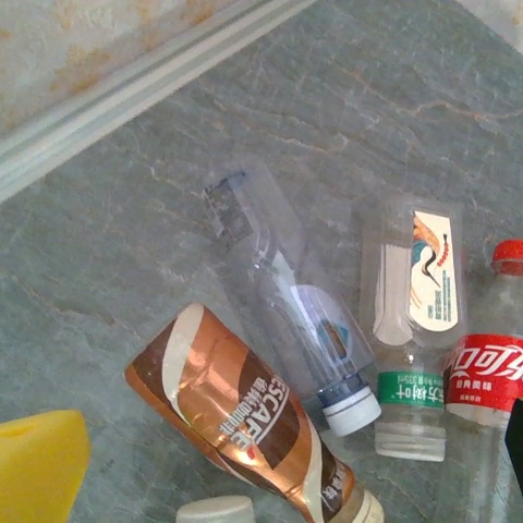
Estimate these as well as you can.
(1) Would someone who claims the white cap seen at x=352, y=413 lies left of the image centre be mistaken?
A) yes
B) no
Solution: A)
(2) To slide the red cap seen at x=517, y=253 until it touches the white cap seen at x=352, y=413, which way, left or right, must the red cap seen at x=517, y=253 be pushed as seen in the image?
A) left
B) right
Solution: A)
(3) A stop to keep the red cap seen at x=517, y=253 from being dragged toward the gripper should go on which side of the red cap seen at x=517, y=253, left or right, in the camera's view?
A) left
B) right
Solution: A)
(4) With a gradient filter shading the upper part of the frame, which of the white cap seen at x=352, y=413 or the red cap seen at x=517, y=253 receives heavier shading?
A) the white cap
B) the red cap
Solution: B)
